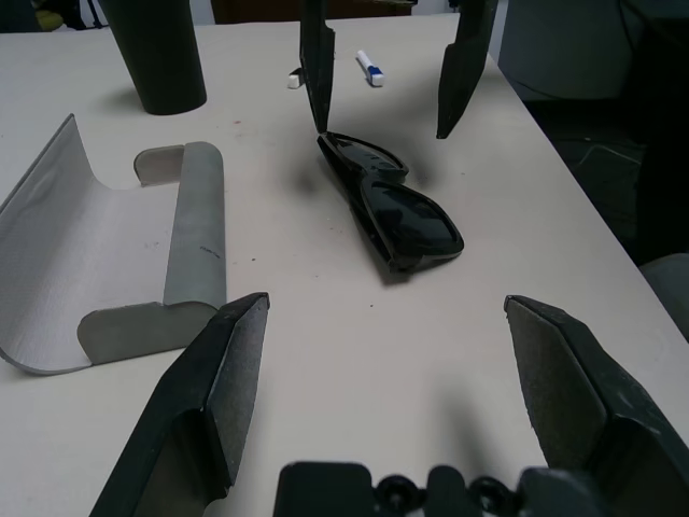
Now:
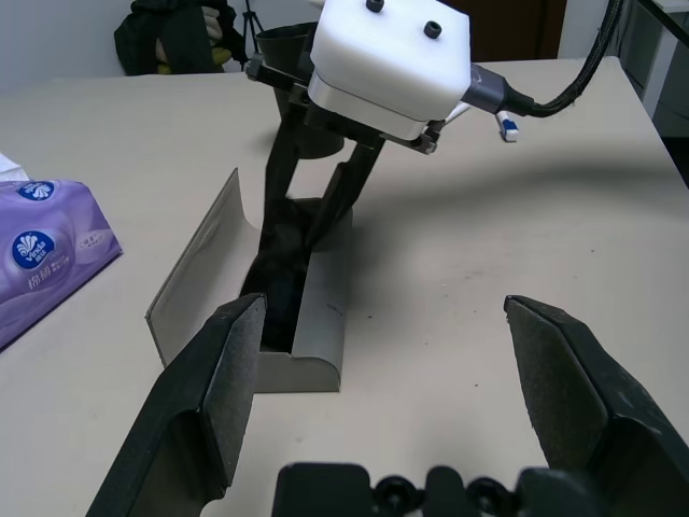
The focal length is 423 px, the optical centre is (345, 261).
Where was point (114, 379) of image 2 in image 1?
out of view
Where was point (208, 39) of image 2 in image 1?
[29, 1]
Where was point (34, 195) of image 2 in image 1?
out of view
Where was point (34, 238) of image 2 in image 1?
out of view
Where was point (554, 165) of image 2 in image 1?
[420, 103]
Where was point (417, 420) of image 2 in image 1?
[314, 349]
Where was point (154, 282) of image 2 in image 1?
out of view
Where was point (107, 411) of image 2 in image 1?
out of view
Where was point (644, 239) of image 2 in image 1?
[504, 158]
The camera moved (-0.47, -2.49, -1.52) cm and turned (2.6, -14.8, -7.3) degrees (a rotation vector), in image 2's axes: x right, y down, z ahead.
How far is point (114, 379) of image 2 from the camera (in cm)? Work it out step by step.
In image 1: out of view, so can't triangulate
Depth by eye: about 22.4 cm
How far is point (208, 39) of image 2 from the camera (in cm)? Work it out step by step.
In image 1: (29, 1)
Lens distortion: small
With the camera's turn undone = (29, 1) rotated by (-2.6, 14.8, 7.3) degrees = (207, 32)
Parallax in y = 32 - 39 = -7 px, too small to triangulate
Depth by eye: about 159.8 cm
